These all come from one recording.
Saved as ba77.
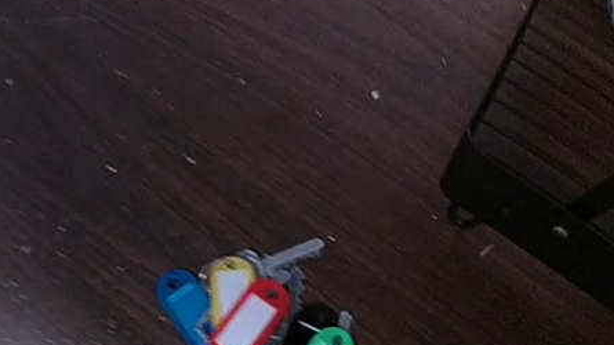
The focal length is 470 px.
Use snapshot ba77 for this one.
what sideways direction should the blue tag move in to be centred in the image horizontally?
right
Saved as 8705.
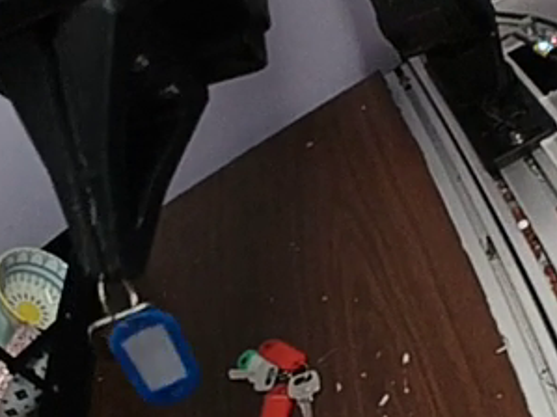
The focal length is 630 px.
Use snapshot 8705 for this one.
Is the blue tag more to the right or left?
left
